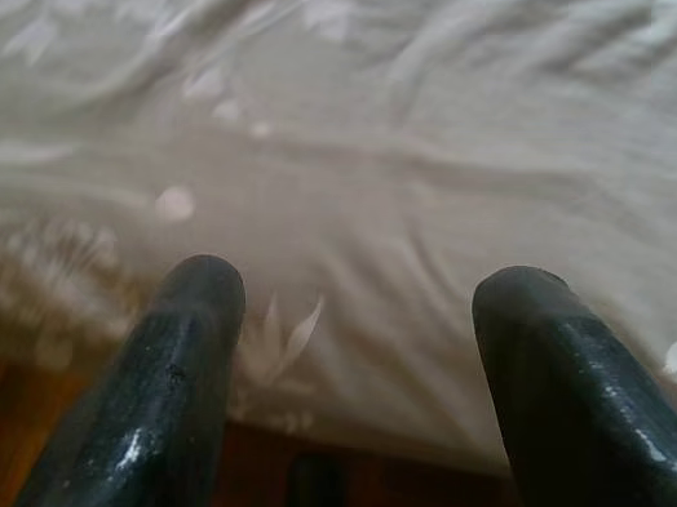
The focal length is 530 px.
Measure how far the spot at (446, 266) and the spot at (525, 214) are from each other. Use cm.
5.6 cm
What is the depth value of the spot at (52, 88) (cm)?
29.8 cm
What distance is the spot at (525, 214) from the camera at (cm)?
30.3 cm
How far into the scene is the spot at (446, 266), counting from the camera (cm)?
29.4 cm
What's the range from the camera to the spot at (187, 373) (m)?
0.063 m
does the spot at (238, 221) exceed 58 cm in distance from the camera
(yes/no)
No
